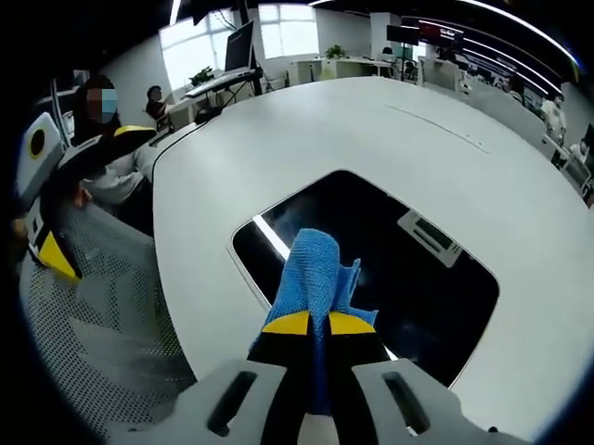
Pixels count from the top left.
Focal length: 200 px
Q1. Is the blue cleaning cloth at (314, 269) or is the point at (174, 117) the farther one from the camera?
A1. point at (174, 117)

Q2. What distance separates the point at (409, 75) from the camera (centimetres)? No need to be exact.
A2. 278

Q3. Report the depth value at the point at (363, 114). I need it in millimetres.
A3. 366

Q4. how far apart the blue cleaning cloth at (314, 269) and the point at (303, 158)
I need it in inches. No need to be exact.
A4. 7

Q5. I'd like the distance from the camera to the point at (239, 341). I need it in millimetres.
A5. 119

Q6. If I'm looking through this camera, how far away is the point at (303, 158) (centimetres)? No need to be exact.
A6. 26

